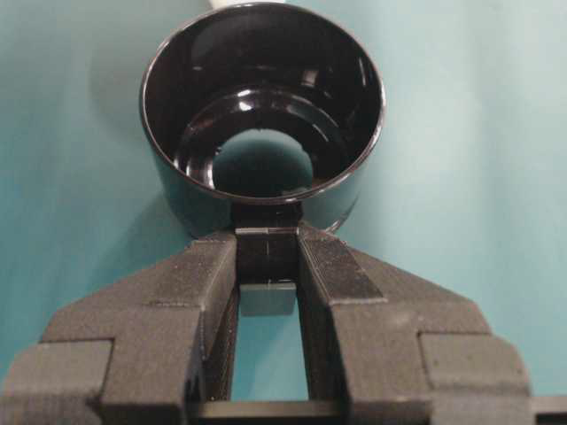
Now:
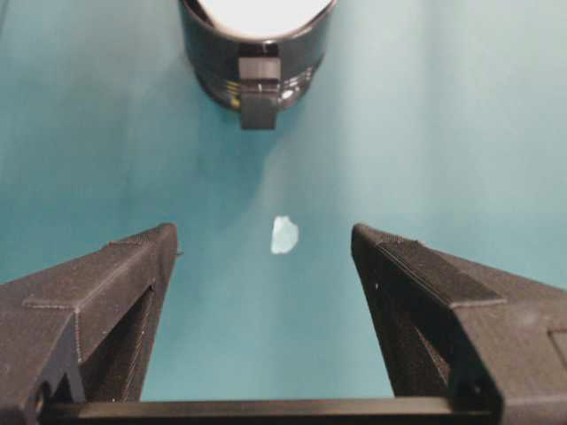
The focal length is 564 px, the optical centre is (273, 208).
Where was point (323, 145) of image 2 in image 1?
hidden
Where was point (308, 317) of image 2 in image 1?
out of view
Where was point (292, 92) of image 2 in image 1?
hidden
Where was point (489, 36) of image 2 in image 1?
out of view
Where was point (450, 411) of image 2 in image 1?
on the gripper
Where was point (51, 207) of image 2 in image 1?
out of view
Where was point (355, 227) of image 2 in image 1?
moved
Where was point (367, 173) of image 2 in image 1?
hidden
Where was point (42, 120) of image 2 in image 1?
out of view
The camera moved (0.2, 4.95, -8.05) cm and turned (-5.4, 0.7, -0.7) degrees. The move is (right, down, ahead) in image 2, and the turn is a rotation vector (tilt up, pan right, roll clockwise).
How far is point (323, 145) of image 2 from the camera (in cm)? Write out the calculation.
Match in image 1: hidden, so can't triangulate
Depth by eye ≈ 28.1 cm
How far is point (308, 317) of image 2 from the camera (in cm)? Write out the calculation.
Match in image 1: out of view, so can't triangulate
Depth by eye ≈ 25.3 cm
